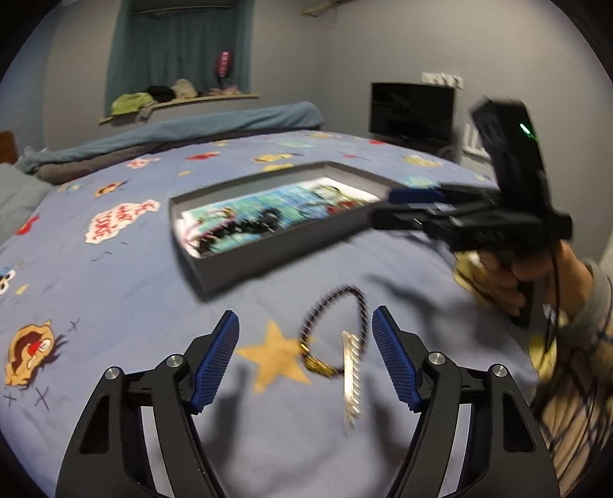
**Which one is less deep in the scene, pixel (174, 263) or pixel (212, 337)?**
pixel (212, 337)

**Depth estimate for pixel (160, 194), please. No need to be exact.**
roughly 16 in

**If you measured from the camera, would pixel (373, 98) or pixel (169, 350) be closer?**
pixel (169, 350)

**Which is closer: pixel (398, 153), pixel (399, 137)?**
pixel (398, 153)

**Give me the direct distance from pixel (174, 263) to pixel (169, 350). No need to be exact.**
roughly 4 in

